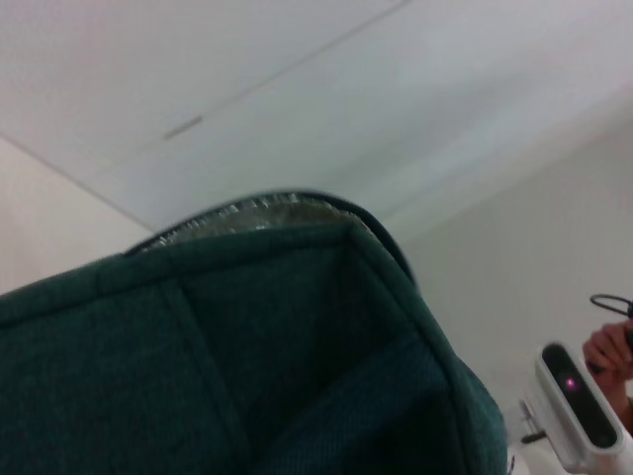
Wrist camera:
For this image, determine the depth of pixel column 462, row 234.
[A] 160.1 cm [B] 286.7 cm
[A] 160.1 cm
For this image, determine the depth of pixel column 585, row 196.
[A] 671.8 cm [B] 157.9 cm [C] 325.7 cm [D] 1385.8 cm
[B] 157.9 cm
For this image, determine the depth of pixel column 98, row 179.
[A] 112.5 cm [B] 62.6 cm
[B] 62.6 cm
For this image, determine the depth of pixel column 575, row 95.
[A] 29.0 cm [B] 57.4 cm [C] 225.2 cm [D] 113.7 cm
[D] 113.7 cm
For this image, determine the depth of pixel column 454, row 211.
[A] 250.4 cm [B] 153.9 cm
[B] 153.9 cm
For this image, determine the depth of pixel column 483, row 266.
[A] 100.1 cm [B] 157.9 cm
[B] 157.9 cm
